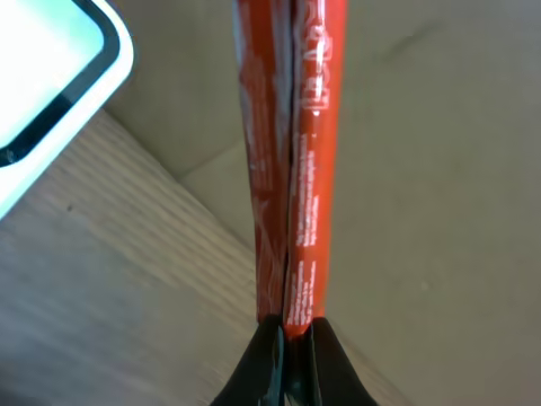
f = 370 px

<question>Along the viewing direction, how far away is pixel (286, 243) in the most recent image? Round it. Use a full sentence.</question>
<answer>From the lens, pixel (286, 243) in the most recent image is about 3 in away.</answer>
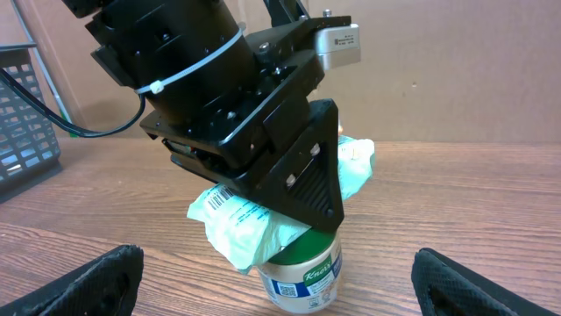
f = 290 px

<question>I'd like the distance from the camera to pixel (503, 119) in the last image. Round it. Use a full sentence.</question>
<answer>The z-distance from the camera to pixel (503, 119) in the last image is 20 in.</answer>
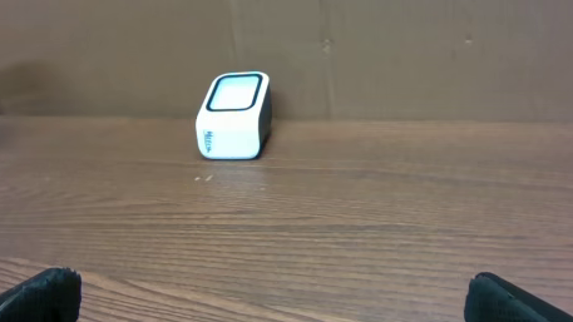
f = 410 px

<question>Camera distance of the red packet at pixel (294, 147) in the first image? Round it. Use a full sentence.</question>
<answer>Seen from the camera, the red packet at pixel (294, 147) in the first image lies at a depth of 3 in.</answer>
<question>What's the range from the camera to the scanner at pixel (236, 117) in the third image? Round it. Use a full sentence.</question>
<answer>The scanner at pixel (236, 117) in the third image has a depth from the camera of 21 in.</answer>
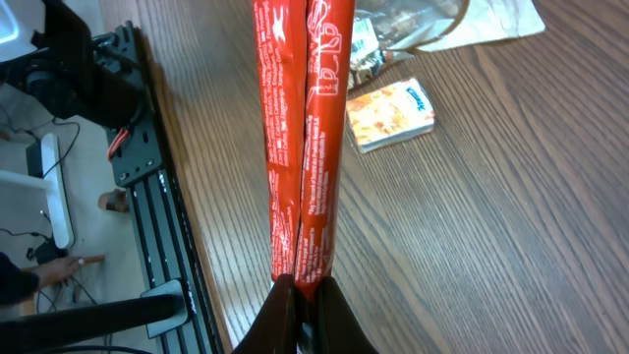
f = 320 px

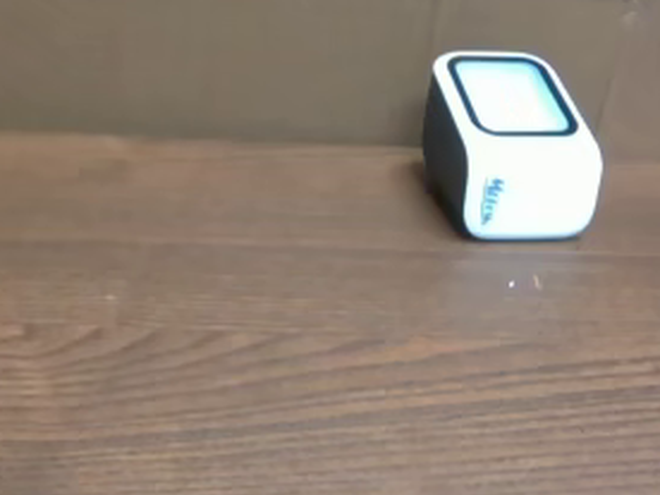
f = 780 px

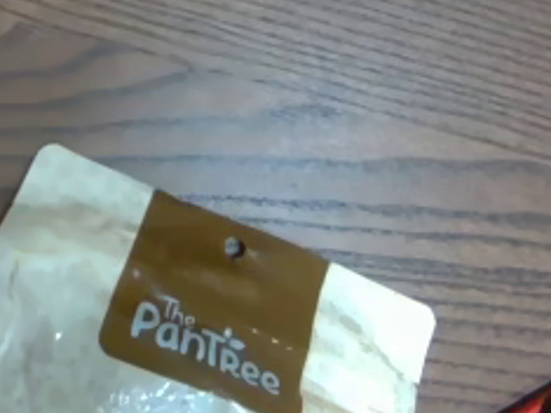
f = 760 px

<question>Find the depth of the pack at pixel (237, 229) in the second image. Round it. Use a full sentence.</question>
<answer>Measured from the camera, the pack at pixel (237, 229) in the second image is 5 in away.</answer>
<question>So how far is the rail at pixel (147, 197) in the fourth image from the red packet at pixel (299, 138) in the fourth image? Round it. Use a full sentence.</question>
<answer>The Euclidean distance from the rail at pixel (147, 197) in the fourth image to the red packet at pixel (299, 138) in the fourth image measures 14 in.</answer>
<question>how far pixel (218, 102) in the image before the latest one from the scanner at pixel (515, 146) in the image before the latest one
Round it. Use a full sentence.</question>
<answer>Measured point to point, pixel (218, 102) in the image before the latest one and the scanner at pixel (515, 146) in the image before the latest one are 10 in apart.</answer>
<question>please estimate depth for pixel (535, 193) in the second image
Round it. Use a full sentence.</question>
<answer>As far as I can tell, pixel (535, 193) in the second image is 15 in from the camera.</answer>
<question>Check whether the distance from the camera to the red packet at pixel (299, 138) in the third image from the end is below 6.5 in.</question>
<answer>yes</answer>
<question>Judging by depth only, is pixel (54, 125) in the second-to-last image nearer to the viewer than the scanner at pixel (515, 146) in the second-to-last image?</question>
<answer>no</answer>
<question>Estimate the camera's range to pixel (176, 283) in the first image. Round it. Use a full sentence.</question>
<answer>Along the camera's viewing axis, pixel (176, 283) in the first image is 10 in out.</answer>
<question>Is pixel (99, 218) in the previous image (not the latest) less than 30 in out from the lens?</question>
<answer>yes</answer>
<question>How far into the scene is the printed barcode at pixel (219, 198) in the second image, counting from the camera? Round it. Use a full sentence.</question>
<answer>The camera depth at the printed barcode at pixel (219, 198) in the second image is 6 in.</answer>
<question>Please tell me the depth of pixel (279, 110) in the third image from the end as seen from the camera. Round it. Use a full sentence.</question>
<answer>The camera depth at pixel (279, 110) in the third image from the end is 3 in.</answer>
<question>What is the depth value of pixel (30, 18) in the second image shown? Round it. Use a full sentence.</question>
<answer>The camera depth at pixel (30, 18) in the second image shown is 33 in.</answer>
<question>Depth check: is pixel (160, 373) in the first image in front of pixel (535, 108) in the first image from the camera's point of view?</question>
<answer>no</answer>
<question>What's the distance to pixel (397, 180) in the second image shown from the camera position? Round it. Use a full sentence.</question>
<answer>The depth of pixel (397, 180) in the second image shown is 18 in.</answer>
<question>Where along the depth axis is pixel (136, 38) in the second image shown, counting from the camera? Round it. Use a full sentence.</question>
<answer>The range from the camera to pixel (136, 38) in the second image shown is 4 in.</answer>
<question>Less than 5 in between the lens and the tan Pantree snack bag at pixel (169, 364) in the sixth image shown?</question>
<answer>no</answer>
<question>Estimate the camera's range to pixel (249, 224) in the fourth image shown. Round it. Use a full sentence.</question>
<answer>Pixel (249, 224) in the fourth image shown sits 14 in from the camera.</answer>
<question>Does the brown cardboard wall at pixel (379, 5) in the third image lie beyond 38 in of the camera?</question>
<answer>no</answer>
